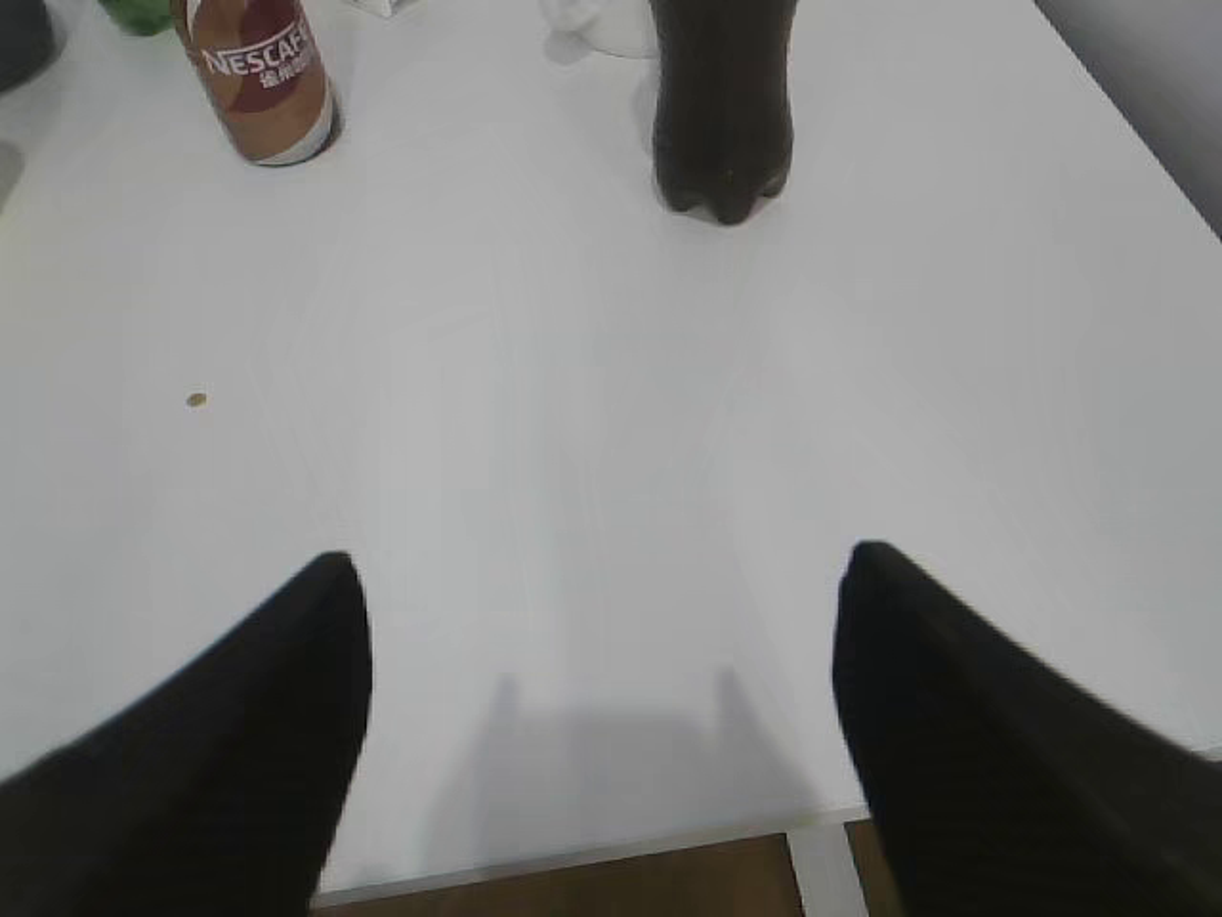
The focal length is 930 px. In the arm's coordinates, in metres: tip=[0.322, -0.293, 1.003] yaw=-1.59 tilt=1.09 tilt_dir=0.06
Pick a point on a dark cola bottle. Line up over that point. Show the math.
Dark cola bottle: at (722, 106)
Where the gripper would land: (684, 879)
Error right in the picture ≈ 0.032 m
Error up in the picture ≈ 0.222 m
Picture right, in the arm's axes = (cos(yaw), sin(yaw)) = (cos(-1.59), sin(-1.59)) = (-0.019, -1.000)
Picture up, in the arm's axes = (-sin(yaw), cos(yaw)) = (1.000, -0.019)
Move = error right × picture right + error up × picture up = 0.032 × (-0.019, -1.000) + 0.222 × (1.000, -0.019) = (0.221, -0.036) m
Goal = tip + move = (0.322, -0.293) + (0.221, -0.036) = (0.543, -0.329) m
Distance to move = √(0.221² + (-0.036)²) = 0.224 m
Lined up before the move (within 0.02 m)? 0.224 ≥ 0.02, so no
